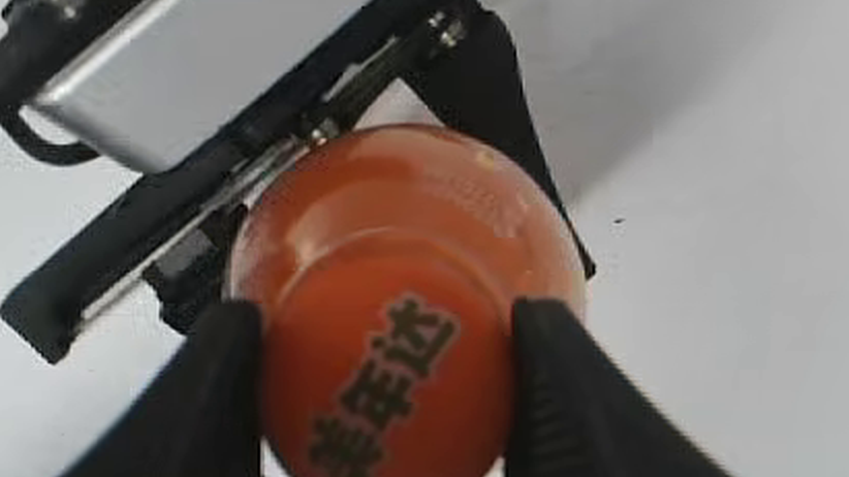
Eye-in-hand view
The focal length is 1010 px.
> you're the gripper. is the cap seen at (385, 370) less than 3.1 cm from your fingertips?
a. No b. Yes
b
